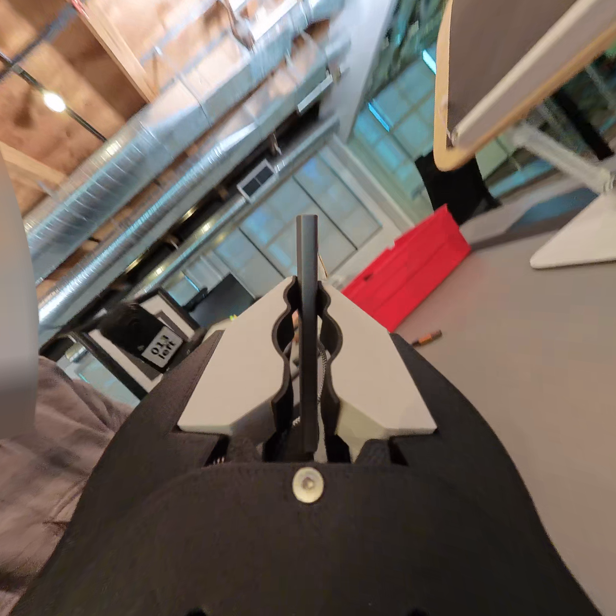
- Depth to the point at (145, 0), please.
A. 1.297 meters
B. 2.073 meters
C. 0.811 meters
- B. 2.073 meters
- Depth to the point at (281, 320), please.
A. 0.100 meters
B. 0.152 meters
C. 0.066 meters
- A. 0.100 meters
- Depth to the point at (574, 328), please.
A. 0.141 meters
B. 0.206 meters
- B. 0.206 meters
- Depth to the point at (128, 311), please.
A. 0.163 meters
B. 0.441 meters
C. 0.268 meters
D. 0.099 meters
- C. 0.268 meters
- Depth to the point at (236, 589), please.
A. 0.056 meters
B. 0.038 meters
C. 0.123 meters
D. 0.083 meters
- B. 0.038 meters
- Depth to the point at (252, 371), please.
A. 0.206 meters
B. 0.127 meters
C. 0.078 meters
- C. 0.078 meters
